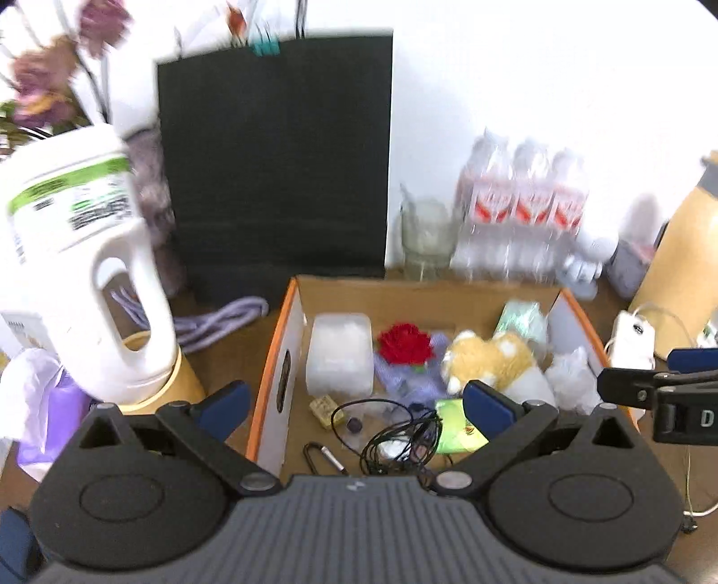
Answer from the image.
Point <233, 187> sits 33.0cm from the camera.
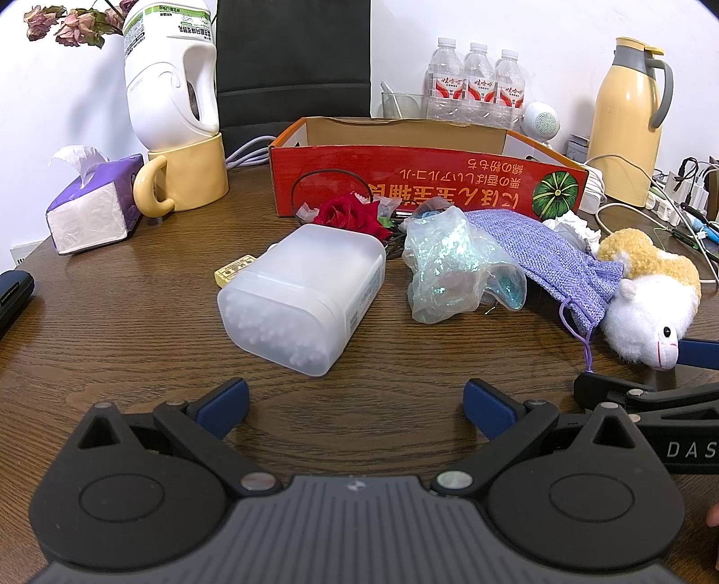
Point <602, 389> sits 12.5cm from the camera.
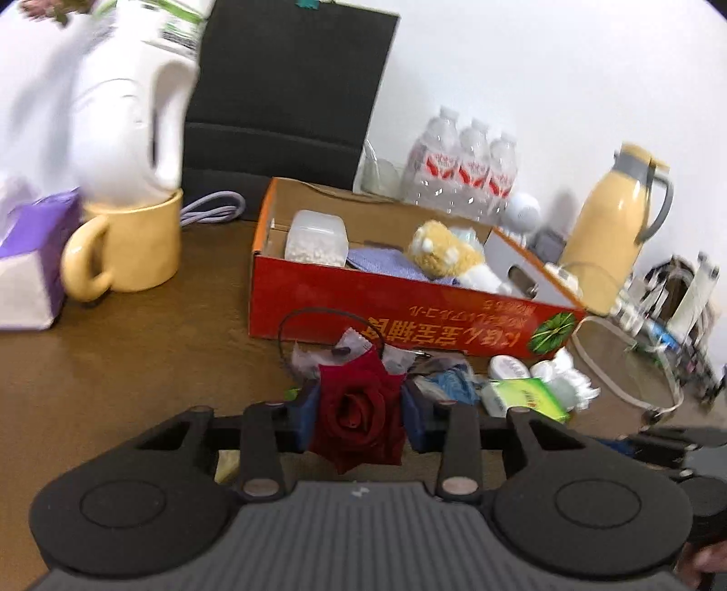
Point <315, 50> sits 33.7cm from the camera.
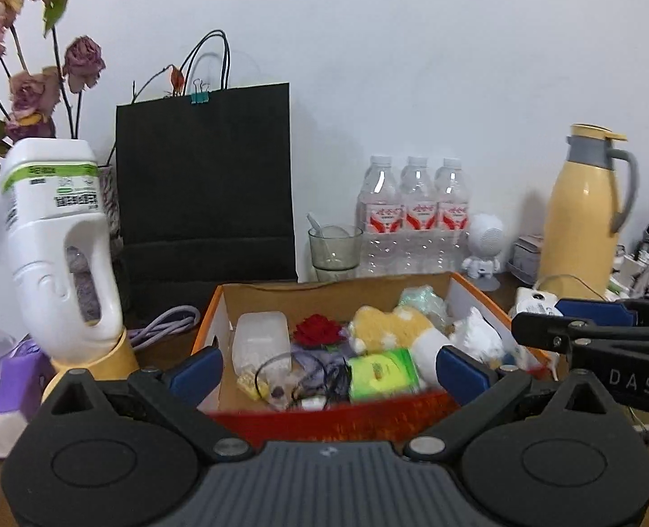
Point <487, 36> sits 45.6cm from the camera.
